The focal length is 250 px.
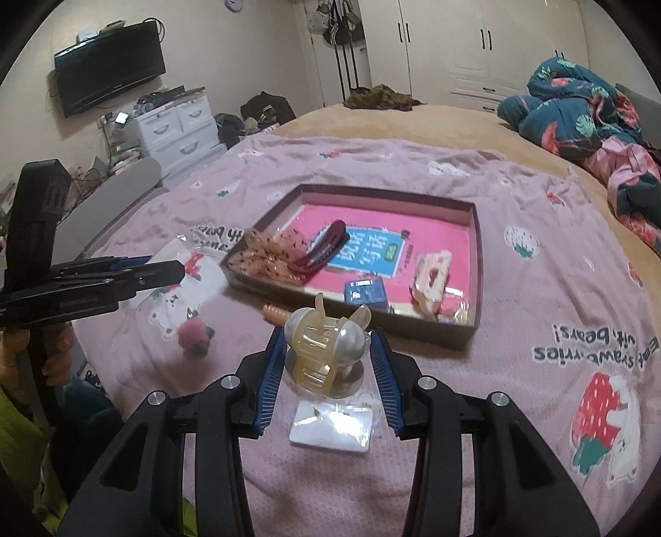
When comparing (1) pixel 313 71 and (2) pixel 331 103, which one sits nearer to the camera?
(1) pixel 313 71

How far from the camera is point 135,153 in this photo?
1006 millimetres

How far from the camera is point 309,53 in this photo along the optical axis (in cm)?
238.2

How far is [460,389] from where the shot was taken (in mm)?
185

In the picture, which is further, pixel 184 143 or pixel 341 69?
pixel 341 69

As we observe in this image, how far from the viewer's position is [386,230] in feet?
1.189

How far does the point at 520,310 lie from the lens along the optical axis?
0.730ft

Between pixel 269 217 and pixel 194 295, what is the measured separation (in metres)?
0.167

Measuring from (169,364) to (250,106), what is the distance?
2408mm

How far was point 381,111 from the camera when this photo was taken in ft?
3.656

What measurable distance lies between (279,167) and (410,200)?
0.366 m

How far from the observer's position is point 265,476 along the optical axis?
0.150m

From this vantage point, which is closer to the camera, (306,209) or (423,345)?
(423,345)

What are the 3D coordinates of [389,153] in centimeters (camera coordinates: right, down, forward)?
(15.0, -28.8, 55.6)

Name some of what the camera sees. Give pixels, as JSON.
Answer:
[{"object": "small clear bag", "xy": [459, 314]}]

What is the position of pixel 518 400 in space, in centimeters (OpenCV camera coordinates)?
(17.0, 11.6, 15.7)

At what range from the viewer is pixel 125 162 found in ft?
3.143

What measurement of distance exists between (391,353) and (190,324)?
23.7 centimetres
